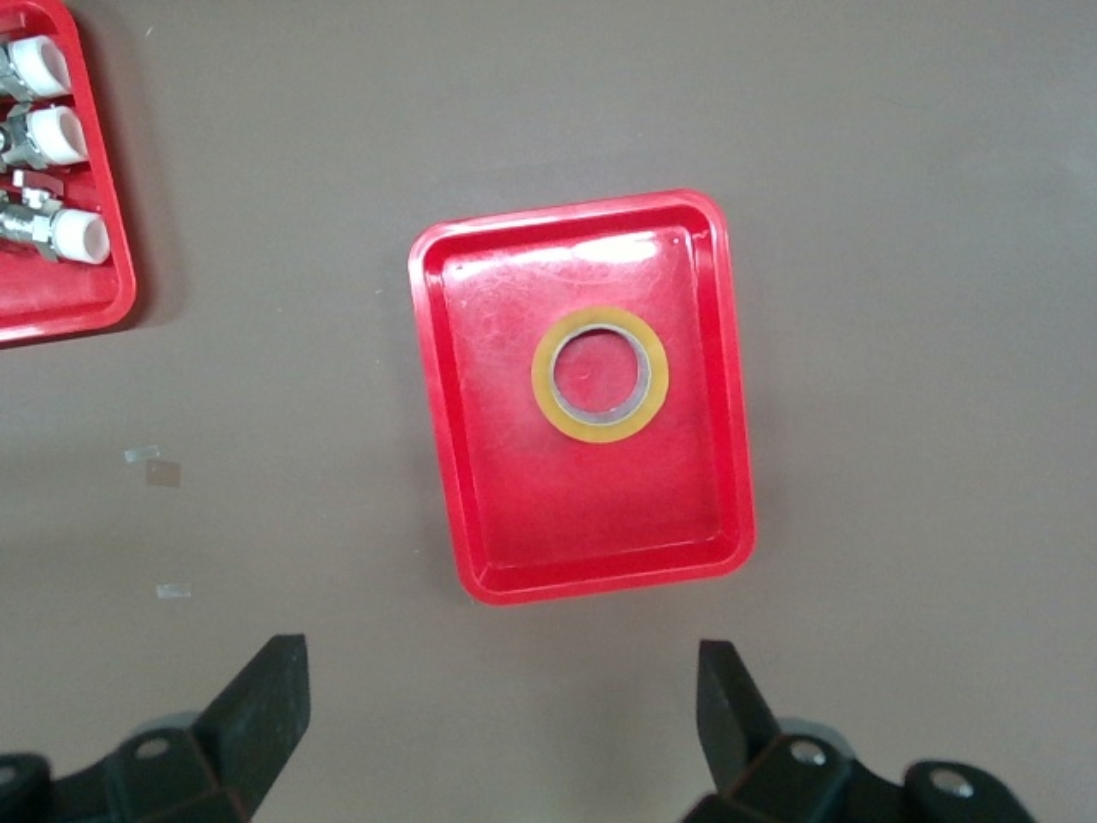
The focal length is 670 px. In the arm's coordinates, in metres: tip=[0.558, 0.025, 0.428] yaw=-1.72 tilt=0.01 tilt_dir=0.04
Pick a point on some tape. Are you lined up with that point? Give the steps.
Tape: at (540, 383)
Where the gripper would land: (536, 429)
Gap right in the image ≈ 0.005 m
Gap up in the image ≈ 0.043 m
Image right, in the arm's axes = (cos(yaw), sin(yaw)) = (cos(-1.72), sin(-1.72)) = (-0.149, -0.989)
Image up, in the arm's axes = (-sin(yaw), cos(yaw)) = (0.989, -0.149)
Move = gap right × image right + gap up × image up = 0.005 × (-0.149, -0.989) + 0.043 × (0.989, -0.149) = (0.042, -0.011) m
New position = tip + move = (0.558, 0.025) + (0.042, -0.011) = (0.600, 0.014) m
Length of the move = √(0.042² + (-0.011)²) = 0.043 m
Lined up (within 0.02 m)? 0.043 ≥ 0.02, so no
